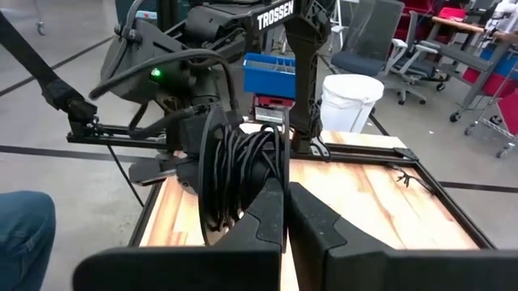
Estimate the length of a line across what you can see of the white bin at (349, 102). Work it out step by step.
Real size ~ 38.2 cm
Opposite edges: (321, 100), (374, 105)
Apparent size = sqrt((374 - 321)**2 + (105 - 100)**2) = 53 px
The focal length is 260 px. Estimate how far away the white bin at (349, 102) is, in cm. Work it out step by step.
Depth = focal length * real size / apparent size = 260 * 38.2 / 53 = 187.4 cm
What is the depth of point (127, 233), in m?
1.34
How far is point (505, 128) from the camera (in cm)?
260.7
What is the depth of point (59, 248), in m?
1.23
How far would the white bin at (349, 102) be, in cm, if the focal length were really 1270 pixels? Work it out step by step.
Depth = focal length * real size / apparent size = 1270 * 38.2 / 53 = 915.4 cm
